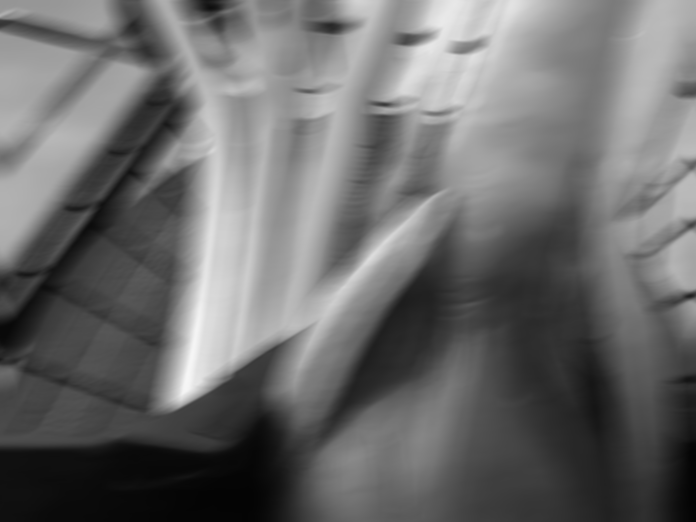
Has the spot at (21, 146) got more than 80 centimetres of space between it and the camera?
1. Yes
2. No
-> 1. Yes
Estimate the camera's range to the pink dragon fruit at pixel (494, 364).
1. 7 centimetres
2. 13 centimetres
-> 1. 7 centimetres
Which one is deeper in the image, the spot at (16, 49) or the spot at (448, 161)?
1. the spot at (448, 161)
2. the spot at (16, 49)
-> 2. the spot at (16, 49)
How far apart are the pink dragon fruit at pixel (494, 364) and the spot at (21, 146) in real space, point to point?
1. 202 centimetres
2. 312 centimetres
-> 1. 202 centimetres
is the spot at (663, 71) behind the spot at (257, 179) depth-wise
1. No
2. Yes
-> 1. No
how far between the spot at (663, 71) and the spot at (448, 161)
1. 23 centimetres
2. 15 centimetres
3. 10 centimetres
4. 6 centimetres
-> 4. 6 centimetres
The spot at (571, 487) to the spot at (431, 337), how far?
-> 3 centimetres
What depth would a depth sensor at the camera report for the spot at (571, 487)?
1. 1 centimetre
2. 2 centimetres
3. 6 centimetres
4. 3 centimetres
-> 3. 6 centimetres
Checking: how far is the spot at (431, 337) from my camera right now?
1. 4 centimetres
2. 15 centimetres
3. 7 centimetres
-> 3. 7 centimetres
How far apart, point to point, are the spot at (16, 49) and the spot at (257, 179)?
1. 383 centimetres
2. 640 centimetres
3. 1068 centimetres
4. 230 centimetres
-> 4. 230 centimetres
